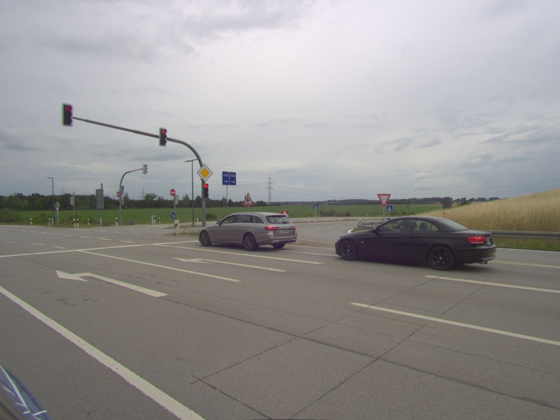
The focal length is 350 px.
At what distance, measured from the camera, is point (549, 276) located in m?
7.91

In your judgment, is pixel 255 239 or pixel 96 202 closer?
pixel 255 239

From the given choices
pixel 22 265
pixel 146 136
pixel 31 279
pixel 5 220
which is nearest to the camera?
pixel 31 279

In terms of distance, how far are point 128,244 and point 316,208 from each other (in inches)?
1618

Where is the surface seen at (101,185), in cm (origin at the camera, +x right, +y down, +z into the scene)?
(-2151, -287, 4263)

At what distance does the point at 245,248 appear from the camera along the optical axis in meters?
13.6

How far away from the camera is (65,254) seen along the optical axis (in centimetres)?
1321

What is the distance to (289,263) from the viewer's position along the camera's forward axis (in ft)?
33.5

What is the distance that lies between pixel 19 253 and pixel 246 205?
17003 mm

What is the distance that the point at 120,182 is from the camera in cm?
4169

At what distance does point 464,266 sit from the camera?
932 centimetres

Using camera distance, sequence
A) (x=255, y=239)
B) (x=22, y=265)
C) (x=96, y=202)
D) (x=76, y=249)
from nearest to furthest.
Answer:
1. (x=22, y=265)
2. (x=255, y=239)
3. (x=76, y=249)
4. (x=96, y=202)

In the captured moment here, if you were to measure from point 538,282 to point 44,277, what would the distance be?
435 inches

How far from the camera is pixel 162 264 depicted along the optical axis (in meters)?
10.3

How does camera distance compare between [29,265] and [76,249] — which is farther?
[76,249]

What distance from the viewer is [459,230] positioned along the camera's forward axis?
28.7 feet

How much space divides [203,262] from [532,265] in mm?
9472

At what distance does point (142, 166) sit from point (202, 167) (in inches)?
757

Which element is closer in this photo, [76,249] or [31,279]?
[31,279]

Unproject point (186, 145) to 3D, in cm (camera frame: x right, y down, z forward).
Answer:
(-583, -391, 2201)

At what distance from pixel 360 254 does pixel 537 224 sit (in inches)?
627

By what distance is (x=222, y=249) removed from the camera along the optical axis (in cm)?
1476

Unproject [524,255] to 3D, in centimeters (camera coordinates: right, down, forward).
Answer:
(881, 160, 1238)
